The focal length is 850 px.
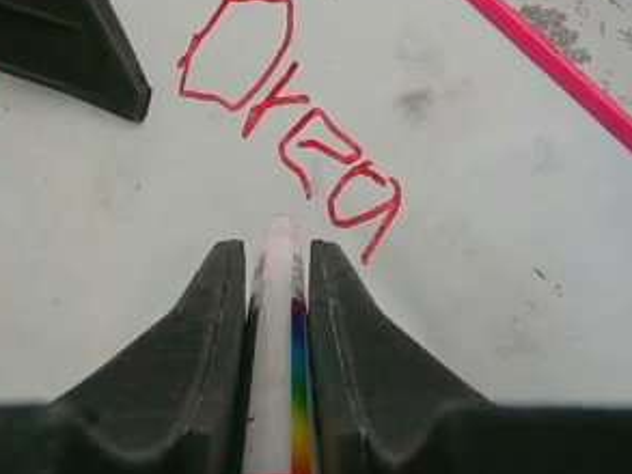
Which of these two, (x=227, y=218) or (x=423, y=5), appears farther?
(x=227, y=218)

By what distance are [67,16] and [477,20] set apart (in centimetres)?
13.7

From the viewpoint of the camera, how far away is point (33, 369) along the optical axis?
32.7 centimetres

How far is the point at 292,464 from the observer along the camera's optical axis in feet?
0.297

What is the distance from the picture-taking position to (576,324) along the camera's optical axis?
0.231m

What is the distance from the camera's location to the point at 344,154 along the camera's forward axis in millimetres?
254

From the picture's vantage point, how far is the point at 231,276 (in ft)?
0.422

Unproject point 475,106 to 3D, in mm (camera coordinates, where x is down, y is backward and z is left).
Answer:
(-36, -234, -44)

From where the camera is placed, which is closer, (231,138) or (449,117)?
(449,117)

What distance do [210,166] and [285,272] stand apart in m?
0.129

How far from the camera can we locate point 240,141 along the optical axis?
0.269m

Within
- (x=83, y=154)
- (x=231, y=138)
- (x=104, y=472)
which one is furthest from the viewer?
(x=83, y=154)

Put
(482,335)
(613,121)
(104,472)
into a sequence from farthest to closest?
(482,335) > (613,121) > (104,472)

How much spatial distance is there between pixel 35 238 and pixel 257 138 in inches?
4.18

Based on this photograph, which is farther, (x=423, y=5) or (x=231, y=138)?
(x=231, y=138)

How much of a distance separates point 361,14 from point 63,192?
0.435 ft

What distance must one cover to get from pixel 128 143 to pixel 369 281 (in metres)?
0.098

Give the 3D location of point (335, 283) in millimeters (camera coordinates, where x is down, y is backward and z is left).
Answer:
(7, -126, -3)

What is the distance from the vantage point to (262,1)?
256 millimetres

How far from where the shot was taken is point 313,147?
0.847 ft

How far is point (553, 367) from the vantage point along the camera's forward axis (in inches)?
9.28

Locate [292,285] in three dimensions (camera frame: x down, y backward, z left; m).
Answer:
(0.008, -0.146, 0.004)

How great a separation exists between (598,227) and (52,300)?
197 mm
